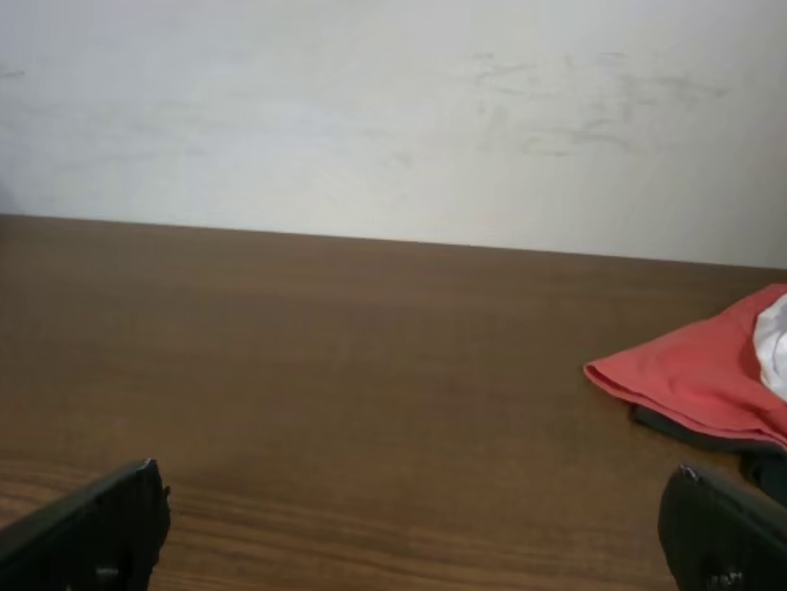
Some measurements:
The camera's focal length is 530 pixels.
For alignment with the black garment at pixel [773, 473], would you move the gripper left or right? right
Suppose you drive the end effector forward by 10 in. Would you still come up short of the black garment at pixel [773, 473]? No.
find the forward offset of the red cloth at pixel [689, 375] from the fingertips along the tool axis
[inches] 11
How far is the red cloth at pixel [689, 375] laterally from where the fingertips are in inches? Use signs: + is right. 8
